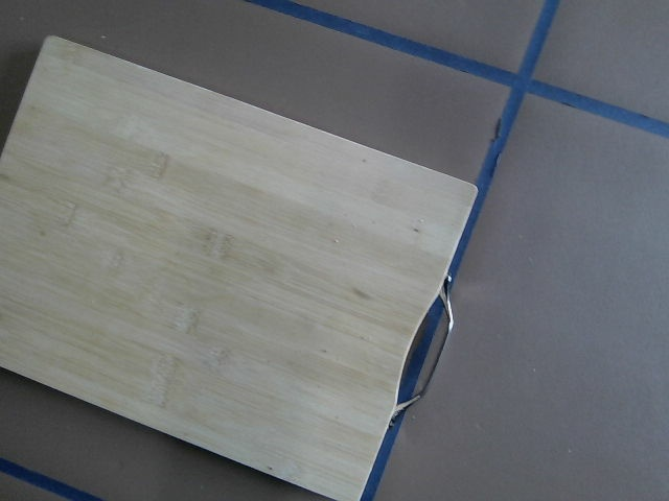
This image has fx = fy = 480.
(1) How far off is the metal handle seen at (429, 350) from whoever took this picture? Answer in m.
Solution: 0.357 m.
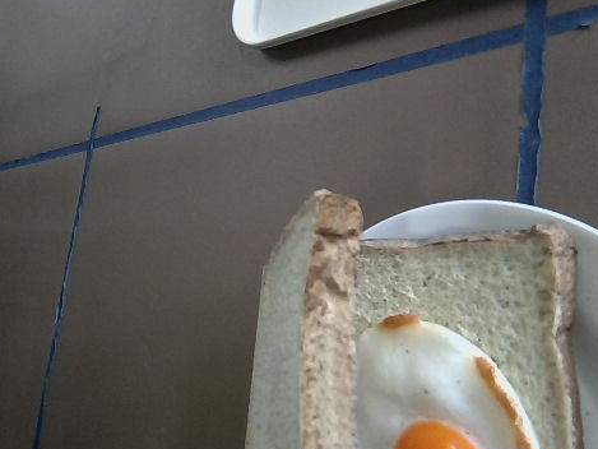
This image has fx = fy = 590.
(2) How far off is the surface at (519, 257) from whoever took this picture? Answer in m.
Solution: 0.221 m.
